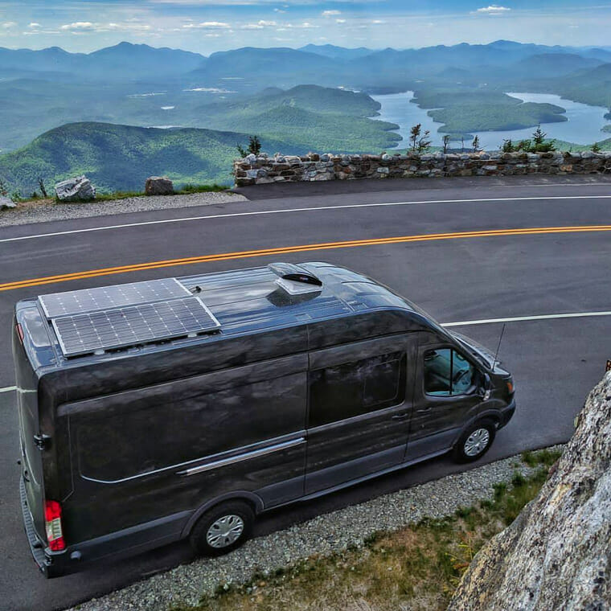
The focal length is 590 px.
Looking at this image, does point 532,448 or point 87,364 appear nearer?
point 87,364

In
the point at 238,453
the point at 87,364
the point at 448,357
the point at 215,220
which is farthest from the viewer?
the point at 215,220

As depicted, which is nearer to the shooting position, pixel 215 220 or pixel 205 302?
pixel 205 302

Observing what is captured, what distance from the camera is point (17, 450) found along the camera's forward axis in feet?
25.1

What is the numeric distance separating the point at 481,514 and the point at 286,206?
1312cm

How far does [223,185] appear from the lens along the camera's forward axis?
2097 cm

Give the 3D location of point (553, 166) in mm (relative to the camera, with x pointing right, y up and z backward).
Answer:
(10057, 5656, -23922)

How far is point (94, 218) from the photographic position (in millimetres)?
17016

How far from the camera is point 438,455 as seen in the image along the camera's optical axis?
739cm

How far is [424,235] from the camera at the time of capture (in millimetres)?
16094

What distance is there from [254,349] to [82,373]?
1551mm

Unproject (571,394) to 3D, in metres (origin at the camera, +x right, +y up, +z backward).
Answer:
(4.18, -1.40, -9.27)

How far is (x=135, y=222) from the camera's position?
16656 mm

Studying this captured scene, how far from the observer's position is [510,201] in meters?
19.8

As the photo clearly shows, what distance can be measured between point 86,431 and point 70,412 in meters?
0.23

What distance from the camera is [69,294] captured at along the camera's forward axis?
6055 mm

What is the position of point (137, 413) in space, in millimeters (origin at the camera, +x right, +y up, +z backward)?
(-1461, -942, -5141)

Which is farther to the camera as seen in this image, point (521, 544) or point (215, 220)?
point (215, 220)

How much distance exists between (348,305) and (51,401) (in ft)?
9.90

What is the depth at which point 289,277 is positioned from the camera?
643 cm

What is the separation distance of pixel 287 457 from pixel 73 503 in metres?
2.11

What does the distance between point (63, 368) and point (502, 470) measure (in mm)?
5579

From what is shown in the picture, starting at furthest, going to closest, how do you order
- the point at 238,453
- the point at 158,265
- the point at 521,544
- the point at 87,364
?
the point at 158,265
the point at 238,453
the point at 87,364
the point at 521,544
